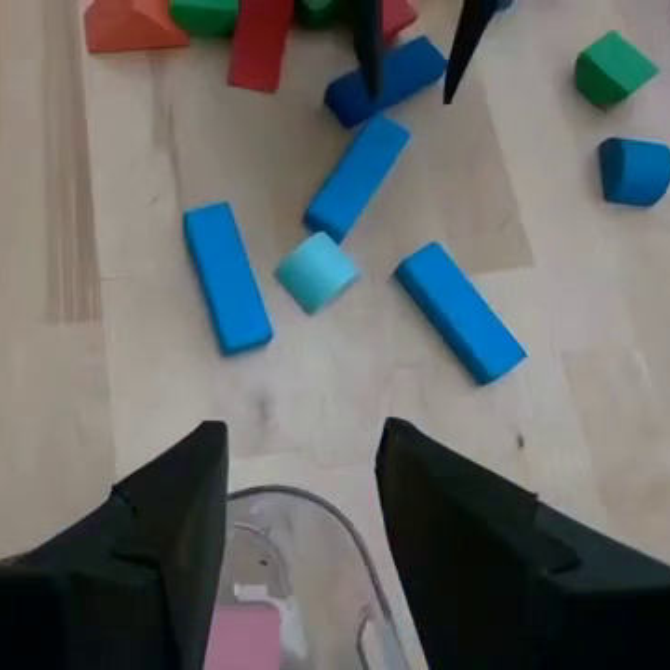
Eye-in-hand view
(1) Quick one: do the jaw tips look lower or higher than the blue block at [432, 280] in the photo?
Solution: In the photo, the jaw tips appear lower than the blue block at [432, 280].
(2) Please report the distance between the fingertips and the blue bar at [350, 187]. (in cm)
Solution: Around 23.7 cm to the blue bar at [350, 187].
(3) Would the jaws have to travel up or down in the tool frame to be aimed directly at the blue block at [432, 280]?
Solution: To aim directly at the blue block at [432, 280], the end effector must shift, in its own frame, down.
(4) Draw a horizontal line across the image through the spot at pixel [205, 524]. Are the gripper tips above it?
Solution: Yes.
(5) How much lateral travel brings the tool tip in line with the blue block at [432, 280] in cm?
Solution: 7.9 cm to the right to line up with the blue block at [432, 280].
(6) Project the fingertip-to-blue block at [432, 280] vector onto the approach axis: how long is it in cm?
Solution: Around 20.4 cm to go.
